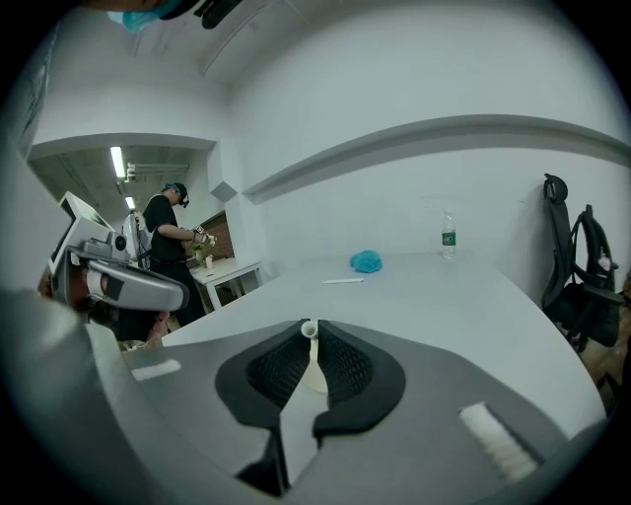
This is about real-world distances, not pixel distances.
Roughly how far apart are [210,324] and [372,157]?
1208 mm

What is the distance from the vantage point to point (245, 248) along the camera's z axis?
1.563 meters

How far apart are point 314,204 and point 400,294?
949mm

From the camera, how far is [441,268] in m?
0.495

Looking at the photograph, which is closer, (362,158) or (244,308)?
(244,308)

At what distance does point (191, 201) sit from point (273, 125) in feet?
8.770

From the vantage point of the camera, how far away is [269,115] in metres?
1.025

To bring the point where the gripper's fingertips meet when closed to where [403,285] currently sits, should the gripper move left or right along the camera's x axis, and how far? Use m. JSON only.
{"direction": "right", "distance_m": 0.307}

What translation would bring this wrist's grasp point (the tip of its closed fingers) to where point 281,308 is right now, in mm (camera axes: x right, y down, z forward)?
(-108, 142, 367)

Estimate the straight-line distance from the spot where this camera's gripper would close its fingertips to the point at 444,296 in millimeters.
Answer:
441

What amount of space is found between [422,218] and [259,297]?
3.247 feet

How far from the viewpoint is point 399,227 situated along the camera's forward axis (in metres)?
0.877

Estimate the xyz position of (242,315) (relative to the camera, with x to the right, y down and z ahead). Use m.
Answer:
(-0.252, 0.222, 0.456)

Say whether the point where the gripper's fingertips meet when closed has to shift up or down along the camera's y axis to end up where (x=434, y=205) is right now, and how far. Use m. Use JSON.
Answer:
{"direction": "up", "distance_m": 0.319}

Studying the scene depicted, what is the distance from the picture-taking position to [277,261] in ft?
5.151

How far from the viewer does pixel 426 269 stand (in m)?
0.526

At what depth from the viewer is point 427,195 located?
2.444ft

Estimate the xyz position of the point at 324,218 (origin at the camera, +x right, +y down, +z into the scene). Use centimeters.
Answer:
(7.1, -24.7, 114.9)

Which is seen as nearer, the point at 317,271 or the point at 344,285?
the point at 344,285

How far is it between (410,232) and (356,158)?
0.611m

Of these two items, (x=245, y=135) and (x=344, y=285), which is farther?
(x=245, y=135)

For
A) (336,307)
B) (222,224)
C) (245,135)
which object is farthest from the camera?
(222,224)

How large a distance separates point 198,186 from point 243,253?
1.882 meters

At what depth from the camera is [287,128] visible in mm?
973

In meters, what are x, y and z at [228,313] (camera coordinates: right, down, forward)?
(-0.319, 0.230, 0.475)

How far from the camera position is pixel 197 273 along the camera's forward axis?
46.39 inches

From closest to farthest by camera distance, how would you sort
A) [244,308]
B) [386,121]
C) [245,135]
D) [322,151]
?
[244,308]
[386,121]
[322,151]
[245,135]
